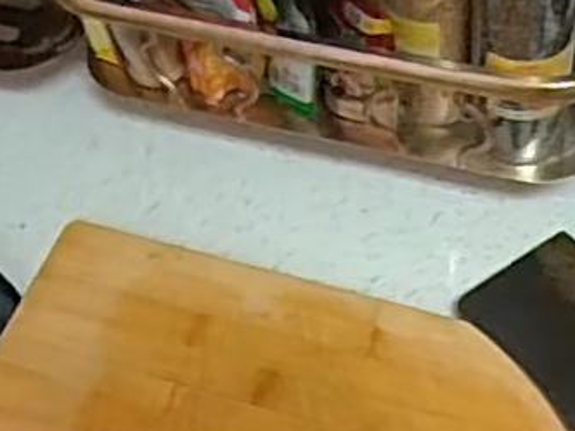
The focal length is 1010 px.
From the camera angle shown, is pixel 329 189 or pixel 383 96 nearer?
pixel 383 96

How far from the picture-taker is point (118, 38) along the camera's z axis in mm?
648

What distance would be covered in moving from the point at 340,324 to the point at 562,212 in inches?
6.52

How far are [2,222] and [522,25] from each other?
37.1 cm

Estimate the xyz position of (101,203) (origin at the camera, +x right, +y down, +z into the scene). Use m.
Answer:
(-0.120, -0.008, 0.692)

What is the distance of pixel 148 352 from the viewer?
24.07 inches

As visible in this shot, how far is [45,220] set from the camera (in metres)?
0.69

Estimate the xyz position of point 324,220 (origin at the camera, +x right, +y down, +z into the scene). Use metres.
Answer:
(0.025, 0.003, 0.666)

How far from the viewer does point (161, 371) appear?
0.60 metres

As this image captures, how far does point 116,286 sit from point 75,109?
0.15 m

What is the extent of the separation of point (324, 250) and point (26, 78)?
25.5cm

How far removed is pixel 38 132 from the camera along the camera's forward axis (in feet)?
2.40

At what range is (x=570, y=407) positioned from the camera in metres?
0.56

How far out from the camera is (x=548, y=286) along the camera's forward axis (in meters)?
0.60

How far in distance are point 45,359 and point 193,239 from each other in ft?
0.38

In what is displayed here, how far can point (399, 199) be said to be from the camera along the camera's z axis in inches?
26.14

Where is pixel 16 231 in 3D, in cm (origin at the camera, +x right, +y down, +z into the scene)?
(-17.2, 1.0, 68.7)

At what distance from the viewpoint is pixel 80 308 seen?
0.63m

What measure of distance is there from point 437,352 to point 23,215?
292mm
